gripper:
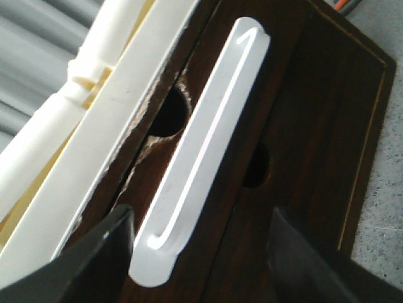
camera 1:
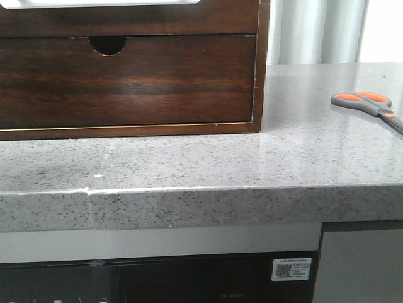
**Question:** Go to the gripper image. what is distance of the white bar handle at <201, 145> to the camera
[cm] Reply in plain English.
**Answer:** About 19.9 cm.

